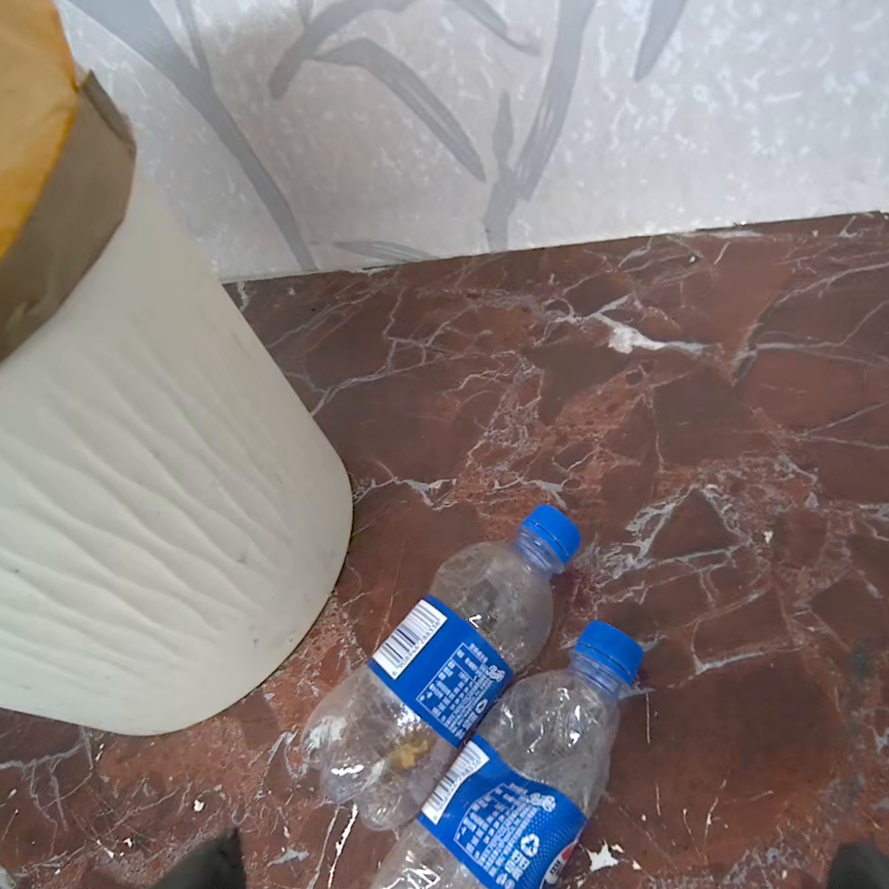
what move in the camera's directions, left/right, up/down and forward/back, gets the white label at pixel (422, 622) to where the bottle at pixel (387, 731) is? (Unit: cm) No need to be exact.
1cm left, 4cm down and 2cm back
Given a 3cm finger opening, is the bottle narrow enough?
no
